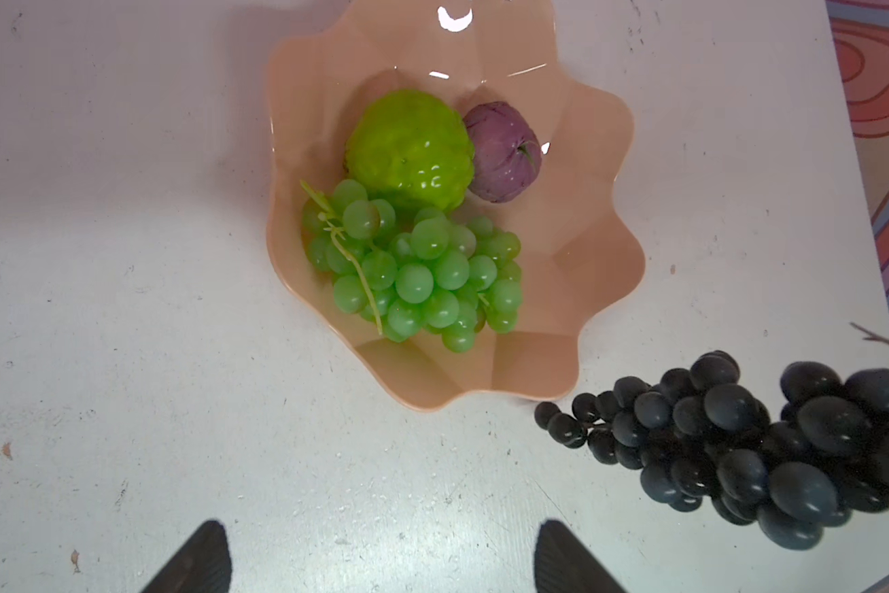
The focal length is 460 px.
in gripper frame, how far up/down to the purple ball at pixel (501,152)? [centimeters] The TCP, moving up or down in the tool frame to center on the purple ball at pixel (501,152), needs to go 3.3 cm up.
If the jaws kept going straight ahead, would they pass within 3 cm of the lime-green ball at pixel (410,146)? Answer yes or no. No.
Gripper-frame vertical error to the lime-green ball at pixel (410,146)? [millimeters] The up/down move of the end effector in its own frame that lines it up with the lime-green ball at pixel (410,146) is 43 mm up.
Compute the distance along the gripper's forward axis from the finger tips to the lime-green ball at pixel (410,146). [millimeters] 186 mm more.
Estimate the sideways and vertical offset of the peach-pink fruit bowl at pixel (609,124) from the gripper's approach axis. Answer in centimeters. The alignment correction needed for the peach-pink fruit bowl at pixel (609,124) in the tool frame is 16.0 cm to the right and 4.3 cm up.
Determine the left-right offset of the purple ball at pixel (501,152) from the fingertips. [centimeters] My estimate is 7.9 cm to the right.
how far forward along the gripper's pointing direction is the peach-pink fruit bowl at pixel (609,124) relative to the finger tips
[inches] Something like 10.2 in.
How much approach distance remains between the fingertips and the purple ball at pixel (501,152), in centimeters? 22.4 cm forward.
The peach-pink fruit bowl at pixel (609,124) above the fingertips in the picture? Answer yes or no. Yes.
